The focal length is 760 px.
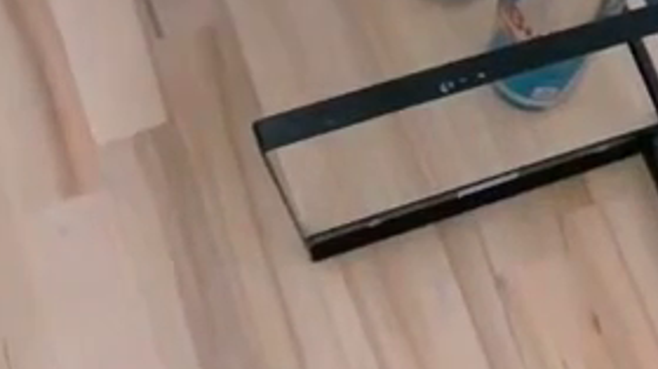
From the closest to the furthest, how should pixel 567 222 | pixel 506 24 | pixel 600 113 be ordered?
pixel 506 24 < pixel 600 113 < pixel 567 222

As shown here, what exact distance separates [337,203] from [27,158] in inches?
7.10

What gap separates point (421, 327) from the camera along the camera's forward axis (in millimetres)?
410

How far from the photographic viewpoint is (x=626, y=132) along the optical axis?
1.274 ft

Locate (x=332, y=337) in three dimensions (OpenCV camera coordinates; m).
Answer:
(0.003, 0.083, 0.412)

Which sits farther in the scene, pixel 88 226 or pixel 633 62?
pixel 88 226

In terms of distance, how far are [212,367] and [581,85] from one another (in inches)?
9.69

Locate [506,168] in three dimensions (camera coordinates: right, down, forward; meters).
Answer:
(0.091, -0.009, 0.386)

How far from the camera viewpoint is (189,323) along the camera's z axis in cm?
42.0

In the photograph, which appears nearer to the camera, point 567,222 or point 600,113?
point 600,113

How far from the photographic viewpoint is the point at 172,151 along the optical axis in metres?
0.450

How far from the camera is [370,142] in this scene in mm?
396

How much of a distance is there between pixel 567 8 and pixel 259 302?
22.5cm

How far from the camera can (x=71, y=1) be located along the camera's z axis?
48.0 cm

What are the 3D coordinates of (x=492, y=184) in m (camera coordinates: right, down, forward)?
(0.085, 0.000, 0.389)

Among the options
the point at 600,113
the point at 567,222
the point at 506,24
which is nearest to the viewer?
the point at 506,24

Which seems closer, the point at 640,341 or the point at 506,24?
the point at 506,24

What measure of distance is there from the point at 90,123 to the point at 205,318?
12.8cm

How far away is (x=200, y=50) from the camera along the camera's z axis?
46.7 centimetres

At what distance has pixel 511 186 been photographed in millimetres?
428

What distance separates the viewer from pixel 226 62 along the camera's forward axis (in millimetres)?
464

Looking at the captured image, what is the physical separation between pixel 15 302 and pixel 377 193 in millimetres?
201

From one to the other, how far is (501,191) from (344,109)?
0.198 m
